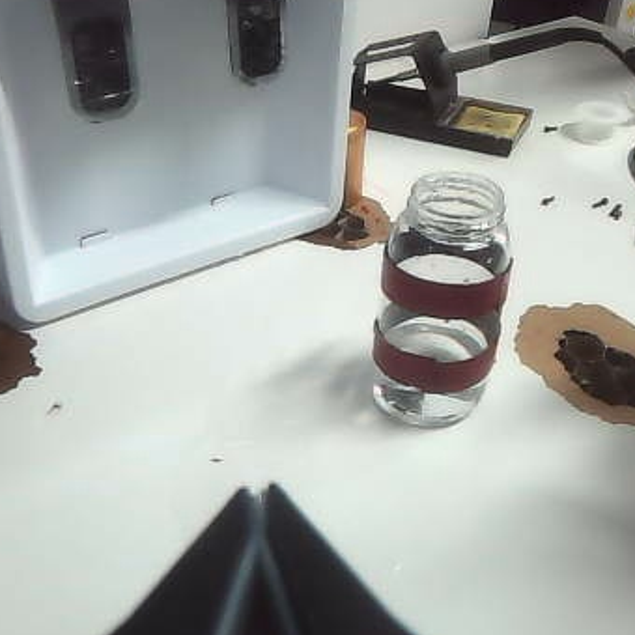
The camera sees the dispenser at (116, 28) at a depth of 18 in.
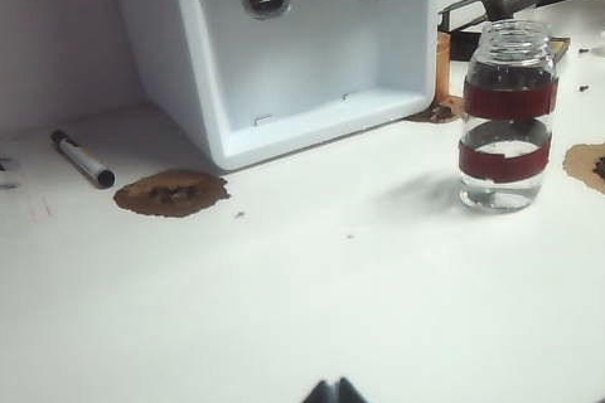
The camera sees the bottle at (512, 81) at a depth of 15 in.
